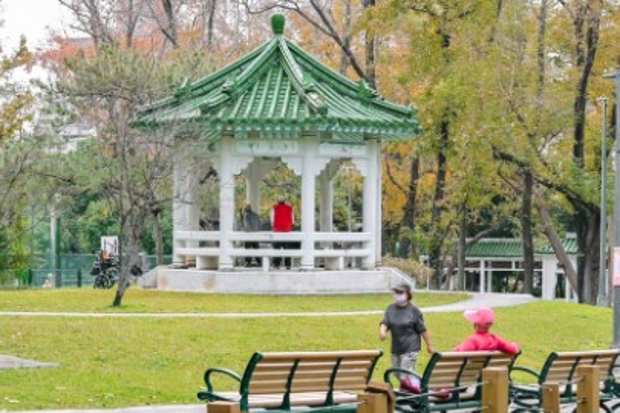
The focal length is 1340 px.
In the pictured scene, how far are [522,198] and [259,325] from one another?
25.1m

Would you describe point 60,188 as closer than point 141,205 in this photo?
No

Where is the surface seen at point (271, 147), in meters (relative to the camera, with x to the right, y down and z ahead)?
(-0.93, -1.43, 32.75)

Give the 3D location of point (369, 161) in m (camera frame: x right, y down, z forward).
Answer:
(1.51, -1.14, 33.91)

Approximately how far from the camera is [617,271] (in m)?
25.4

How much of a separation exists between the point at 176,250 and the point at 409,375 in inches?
855

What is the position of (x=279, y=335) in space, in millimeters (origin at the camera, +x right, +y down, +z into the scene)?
(-511, 2173, 22639)

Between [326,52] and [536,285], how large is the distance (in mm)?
22718

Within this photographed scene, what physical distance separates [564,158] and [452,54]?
188 inches

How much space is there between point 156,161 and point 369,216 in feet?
20.6

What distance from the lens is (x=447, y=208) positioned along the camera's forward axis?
48900 mm

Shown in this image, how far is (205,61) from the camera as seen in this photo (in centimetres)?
4094

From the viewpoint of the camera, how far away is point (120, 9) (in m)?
53.7

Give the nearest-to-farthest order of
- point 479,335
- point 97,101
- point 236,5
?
point 479,335 < point 97,101 < point 236,5

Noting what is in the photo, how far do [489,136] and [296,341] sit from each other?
18.6m

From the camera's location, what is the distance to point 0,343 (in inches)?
821

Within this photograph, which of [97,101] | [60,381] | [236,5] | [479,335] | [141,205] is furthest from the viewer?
[236,5]

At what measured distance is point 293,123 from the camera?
31885 mm

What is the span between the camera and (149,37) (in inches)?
2252

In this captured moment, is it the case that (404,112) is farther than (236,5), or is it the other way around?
(236,5)

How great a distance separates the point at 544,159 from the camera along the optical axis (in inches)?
1596

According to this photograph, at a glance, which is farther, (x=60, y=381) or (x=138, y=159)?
(x=138, y=159)

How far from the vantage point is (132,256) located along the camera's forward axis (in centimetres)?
2896
